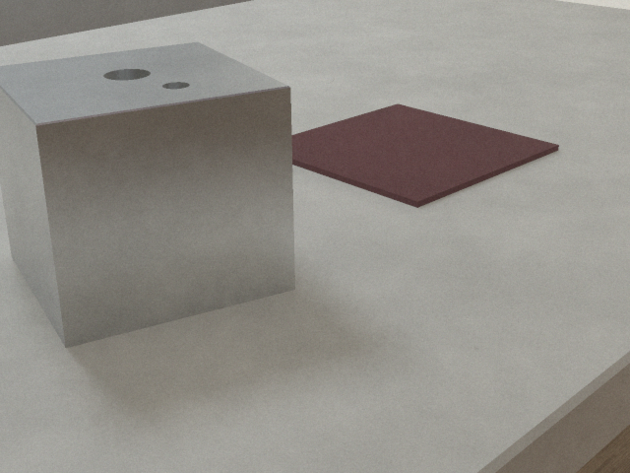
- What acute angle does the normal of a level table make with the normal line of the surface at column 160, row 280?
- Approx. 90 deg.
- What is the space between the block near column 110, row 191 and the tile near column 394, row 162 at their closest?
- Approx. 6.8 centimeters.
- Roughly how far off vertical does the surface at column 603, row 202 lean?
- Approx. 90 deg.
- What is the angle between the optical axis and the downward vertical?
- Approx. 66 deg.
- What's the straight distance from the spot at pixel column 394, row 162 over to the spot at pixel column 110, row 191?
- Approx. 19.1 centimeters.
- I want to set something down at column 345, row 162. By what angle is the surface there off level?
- Approx. 0 deg.
